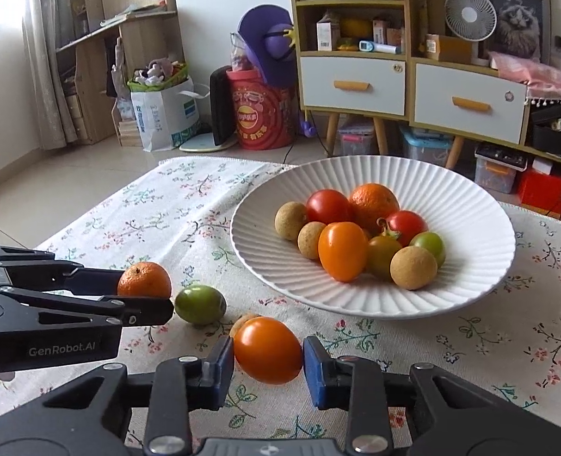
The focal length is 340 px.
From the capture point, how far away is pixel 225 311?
224 millimetres

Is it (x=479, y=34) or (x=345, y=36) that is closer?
(x=479, y=34)

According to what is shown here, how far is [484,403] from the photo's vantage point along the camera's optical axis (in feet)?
0.206

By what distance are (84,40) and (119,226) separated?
1.874 meters

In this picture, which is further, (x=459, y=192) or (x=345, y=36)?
(x=345, y=36)

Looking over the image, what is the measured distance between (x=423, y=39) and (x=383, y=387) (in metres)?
1.162

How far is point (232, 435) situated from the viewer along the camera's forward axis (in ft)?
0.508

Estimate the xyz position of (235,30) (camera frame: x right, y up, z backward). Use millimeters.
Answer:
(-196, 919, -1400)

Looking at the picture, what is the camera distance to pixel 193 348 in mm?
208

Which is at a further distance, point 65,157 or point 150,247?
point 65,157

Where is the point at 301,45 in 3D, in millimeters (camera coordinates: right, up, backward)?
(78, 639, -1083)

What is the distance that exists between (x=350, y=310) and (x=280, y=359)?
0.167ft

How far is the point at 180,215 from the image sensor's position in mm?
358

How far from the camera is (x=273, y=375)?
130 millimetres

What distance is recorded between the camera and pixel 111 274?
0.222 meters

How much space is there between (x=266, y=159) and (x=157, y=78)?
26.00 inches

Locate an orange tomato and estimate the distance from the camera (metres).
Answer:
(268, 349), 0.131 metres

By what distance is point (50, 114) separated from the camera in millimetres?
1741
